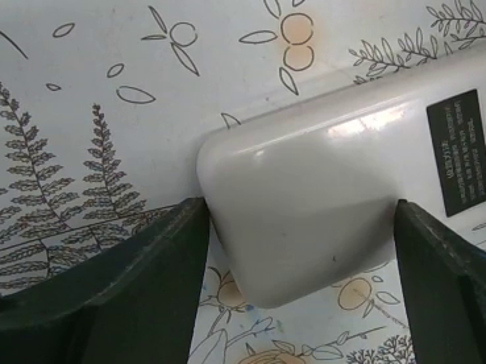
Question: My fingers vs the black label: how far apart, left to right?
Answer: Around 0.044 meters right.

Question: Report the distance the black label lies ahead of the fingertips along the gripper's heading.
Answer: Approx. 0.020 meters.

